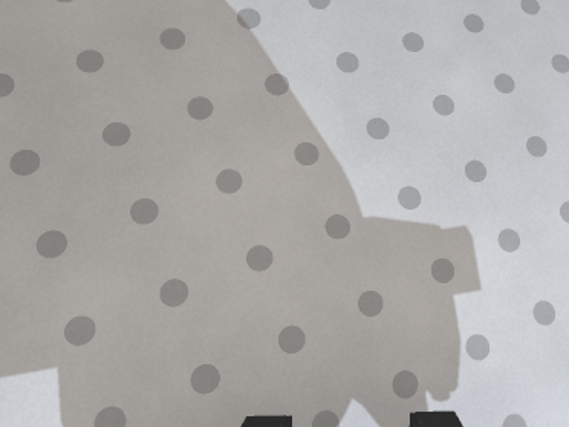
**What depth does the camera see pixel (347, 78) at?**
130 mm

**Please determine how far apart pixel (344, 228) and pixel (491, 135) are.**
51 mm

**Is pixel (403, 101) at less than 170 mm from the camera? Reply YES or NO.**
YES

**Say the depth of pixel (344, 228).**
121 mm

**distance from camera to pixel (61, 222)?**
121 mm

**How much is the distance from pixel (354, 123) to pixel (61, 222)?**
76 mm

